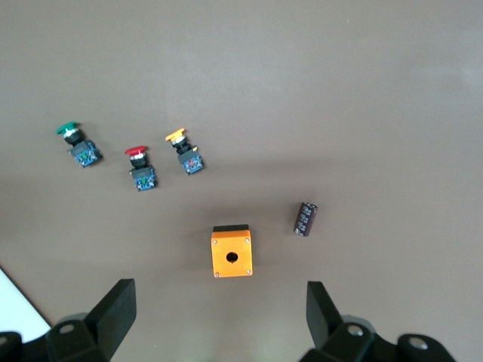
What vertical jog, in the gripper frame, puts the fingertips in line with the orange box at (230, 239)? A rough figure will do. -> 3 inches down
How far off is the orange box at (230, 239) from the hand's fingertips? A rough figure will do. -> 14 inches
